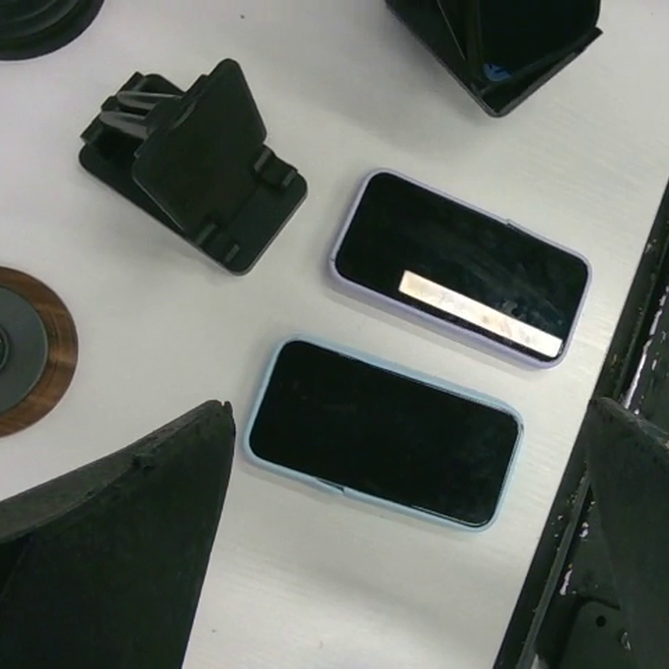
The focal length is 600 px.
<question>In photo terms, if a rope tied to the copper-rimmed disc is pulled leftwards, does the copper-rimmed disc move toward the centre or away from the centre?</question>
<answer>away from the centre</answer>
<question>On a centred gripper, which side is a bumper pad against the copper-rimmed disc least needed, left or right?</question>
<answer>right</answer>
